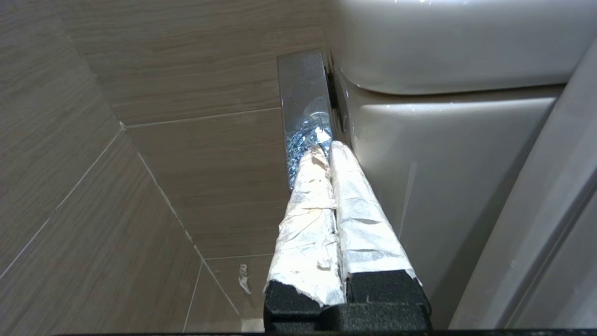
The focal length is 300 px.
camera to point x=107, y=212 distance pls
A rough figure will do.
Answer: Approx. 41 cm.
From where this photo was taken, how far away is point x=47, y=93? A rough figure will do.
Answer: Approx. 34 cm.
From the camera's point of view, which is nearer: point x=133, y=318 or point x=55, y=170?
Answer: Point x=55, y=170.
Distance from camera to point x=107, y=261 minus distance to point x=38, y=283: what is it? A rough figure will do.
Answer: Approx. 10 cm.
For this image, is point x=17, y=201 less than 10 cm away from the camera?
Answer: No.
